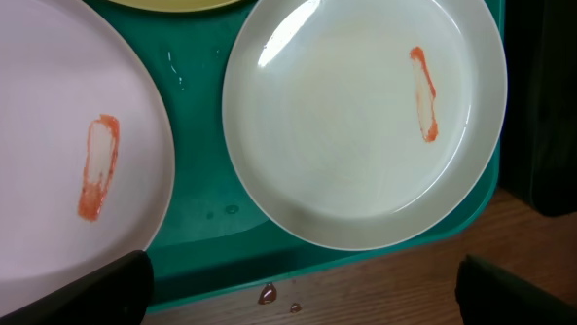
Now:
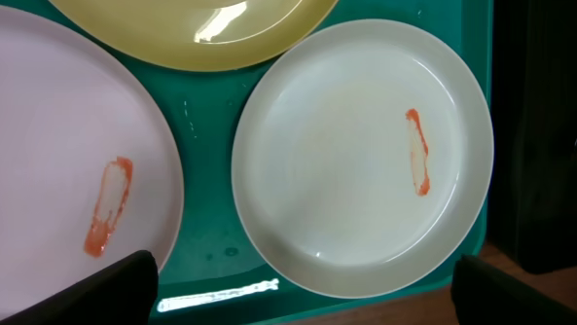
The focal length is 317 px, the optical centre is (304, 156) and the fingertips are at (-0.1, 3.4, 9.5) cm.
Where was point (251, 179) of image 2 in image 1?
[247, 133]
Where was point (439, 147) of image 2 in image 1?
[447, 88]
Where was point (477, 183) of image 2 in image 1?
[488, 126]
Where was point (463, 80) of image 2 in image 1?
[472, 8]
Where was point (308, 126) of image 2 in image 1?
[304, 72]
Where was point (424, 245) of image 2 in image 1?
[433, 194]
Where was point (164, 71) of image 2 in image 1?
[140, 15]
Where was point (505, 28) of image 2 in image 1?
out of view
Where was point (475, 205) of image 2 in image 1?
[486, 150]
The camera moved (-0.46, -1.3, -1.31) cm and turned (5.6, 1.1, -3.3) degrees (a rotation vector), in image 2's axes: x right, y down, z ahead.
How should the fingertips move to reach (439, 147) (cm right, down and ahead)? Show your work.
In image 1: (447, 88)
Lens distortion: small
Corrected for the turn = (447, 88) rotated by (-5.6, -1.1, 3.3) degrees = (440, 128)
Disparity in y = 128 - 147 = -19 px
Pixels from centre = 128 - 156 = -28 px
Depth = (focal length × move down - pixels from centre × move ahead) / disparity = (317 × (-1.3) - (-28) × (-1.31)) / (-19) = (-412.1 - 36.68) / (-19) = -448.78 / (-19) = 23.6 cm
Right of the camera = (x - centre x) × depth / focal length = (439 - 304) × 23.6 / 317 = 10.1 cm
Down from the camera = (y - centre y) × depth / focal length = (147 - 156) × 23.6 / 317 = -0.7 cm
From the fingertips = (right, down, depth) - fingertips = (10.1, -0.7, 23.6) - (-0.1, 3.4, 9.5) = (10.2, -4.1, 14.1) cm
Would the fingertips close on that exact spot? no
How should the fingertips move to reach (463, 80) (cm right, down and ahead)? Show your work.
In image 1: (472, 8)
Lens distortion: small
Corrected for the turn = (472, 8) rotated by (-5.6, -1.1, 3.3) degrees = (465, 55)
Disparity in y = 55 - 80 = -25 px
Pixels from centre = 55 - 156 = -101 px
Depth = (focal length × move down - pixels from centre × move ahead) / disparity = (317 × (-1.3) - (-101) × (-1.31)) / (-25) = (-412.1 - 132.31) / (-25) = -544.41 / (-25) = 21.8 cm
Right of the camera = (x - centre x) × depth / focal length = (463 - 304) × 21.8 / 317 = 10.9 cm
Down from the camera = (y - centre y) × depth / focal length = (80 - 156) × 21.8 / 317 = -5.2 cm
From the fingertips = (right, down, depth) - fingertips = (10.9, -5.2, 21.8) - (-0.1, 3.4, 9.5) = (11.0, -8.6, 12.3) cm
Would the fingertips close on that exact spot? no
